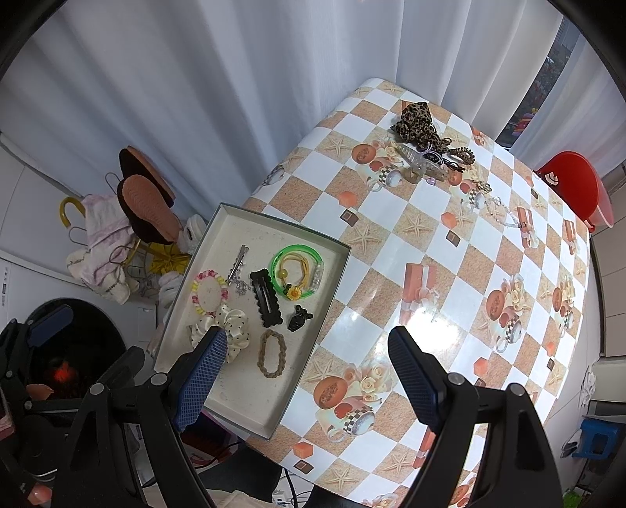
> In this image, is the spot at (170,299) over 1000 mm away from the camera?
no
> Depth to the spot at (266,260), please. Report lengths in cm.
roughly 35.3 cm
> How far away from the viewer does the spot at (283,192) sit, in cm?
roughly 38.3 cm
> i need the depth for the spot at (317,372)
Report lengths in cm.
roughly 31.4 cm
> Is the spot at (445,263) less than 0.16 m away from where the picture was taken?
no
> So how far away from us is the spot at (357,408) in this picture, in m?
roughly 0.294 m
